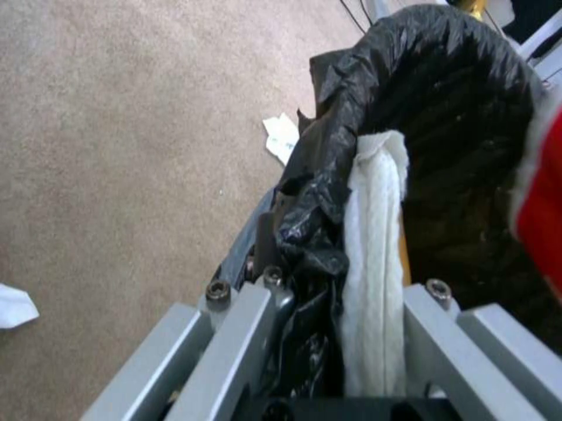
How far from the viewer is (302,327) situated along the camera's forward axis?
3.59 inches

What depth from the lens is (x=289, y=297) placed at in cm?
9.3

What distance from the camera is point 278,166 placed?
67.3 centimetres

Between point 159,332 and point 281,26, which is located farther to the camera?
point 281,26

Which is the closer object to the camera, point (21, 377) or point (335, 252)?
point (335, 252)

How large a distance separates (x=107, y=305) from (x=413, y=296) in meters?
0.41

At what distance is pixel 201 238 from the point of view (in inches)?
19.66

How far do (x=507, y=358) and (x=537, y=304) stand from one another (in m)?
0.17

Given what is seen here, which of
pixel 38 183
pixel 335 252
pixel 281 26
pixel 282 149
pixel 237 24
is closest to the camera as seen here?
pixel 335 252

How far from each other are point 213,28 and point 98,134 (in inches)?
15.63

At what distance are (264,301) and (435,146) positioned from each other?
0.543 feet

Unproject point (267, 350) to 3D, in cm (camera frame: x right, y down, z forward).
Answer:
(-0.4, 3.2, 8.6)

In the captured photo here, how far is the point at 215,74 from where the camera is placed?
0.67 m

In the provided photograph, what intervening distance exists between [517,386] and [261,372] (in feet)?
0.21

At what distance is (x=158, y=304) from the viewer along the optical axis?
0.42m

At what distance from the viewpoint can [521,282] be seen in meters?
0.19

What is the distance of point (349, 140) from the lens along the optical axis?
0.366ft

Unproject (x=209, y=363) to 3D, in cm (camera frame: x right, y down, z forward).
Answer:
(-1.7, 2.7, 6.8)

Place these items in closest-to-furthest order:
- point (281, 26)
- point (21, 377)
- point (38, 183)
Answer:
point (21, 377)
point (38, 183)
point (281, 26)

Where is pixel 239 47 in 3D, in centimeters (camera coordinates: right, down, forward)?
(-10.9, -33.1, 76.6)

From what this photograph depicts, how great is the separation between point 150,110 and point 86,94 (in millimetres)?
101

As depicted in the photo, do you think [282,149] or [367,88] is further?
[282,149]

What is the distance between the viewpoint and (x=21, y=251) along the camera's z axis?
35.7cm
